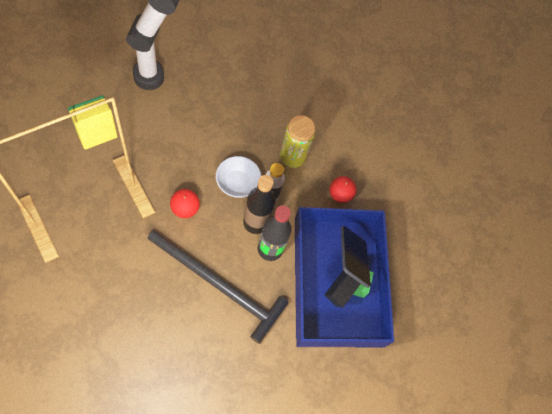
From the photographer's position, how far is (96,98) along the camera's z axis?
1.106 metres

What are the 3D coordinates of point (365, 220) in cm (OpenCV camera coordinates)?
(21.3, 3.2, 144.5)

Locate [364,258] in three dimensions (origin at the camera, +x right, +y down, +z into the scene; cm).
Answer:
(19.5, 11.3, 133.8)

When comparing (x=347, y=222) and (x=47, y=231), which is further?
(x=347, y=222)

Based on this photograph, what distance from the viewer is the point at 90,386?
126.1 centimetres

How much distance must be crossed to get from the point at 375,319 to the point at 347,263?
19.2 centimetres

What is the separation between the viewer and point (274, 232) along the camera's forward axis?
1255 mm

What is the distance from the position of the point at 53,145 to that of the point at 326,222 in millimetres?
662

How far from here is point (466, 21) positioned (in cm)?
173.8

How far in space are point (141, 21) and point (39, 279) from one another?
59.1cm

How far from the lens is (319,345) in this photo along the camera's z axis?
1321 millimetres

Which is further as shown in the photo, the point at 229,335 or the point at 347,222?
the point at 347,222

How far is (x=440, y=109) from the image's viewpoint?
5.296 ft

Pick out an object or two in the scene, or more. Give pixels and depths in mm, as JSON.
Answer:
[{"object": "bottle", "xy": [259, 205], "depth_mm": 1281}, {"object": "block", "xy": [341, 290], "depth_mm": 1306}, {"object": "bowl", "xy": [237, 176], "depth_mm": 1468}, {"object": "jar", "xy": [297, 141], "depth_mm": 1374}]

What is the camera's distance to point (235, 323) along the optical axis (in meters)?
1.341

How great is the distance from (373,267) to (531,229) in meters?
0.434

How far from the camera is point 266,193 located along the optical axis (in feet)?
4.075
